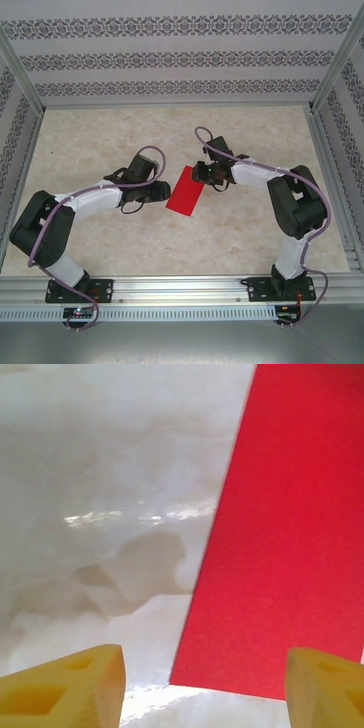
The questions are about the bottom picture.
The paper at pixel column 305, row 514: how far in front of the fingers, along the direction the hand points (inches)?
3.3
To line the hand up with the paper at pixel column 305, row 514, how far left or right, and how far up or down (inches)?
1.7 right; 0.1 up
